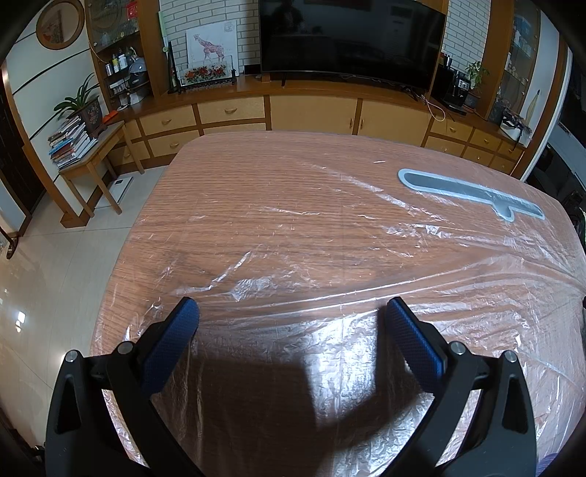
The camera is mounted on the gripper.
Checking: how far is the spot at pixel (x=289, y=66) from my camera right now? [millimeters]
1087 millimeters

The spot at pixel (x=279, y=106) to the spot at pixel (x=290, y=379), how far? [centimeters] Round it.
137 centimeters

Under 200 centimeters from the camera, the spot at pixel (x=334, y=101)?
yes

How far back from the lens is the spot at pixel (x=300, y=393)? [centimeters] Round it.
8 centimeters

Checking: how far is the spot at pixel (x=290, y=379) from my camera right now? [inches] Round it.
3 inches

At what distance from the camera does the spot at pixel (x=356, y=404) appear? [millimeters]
78 millimeters

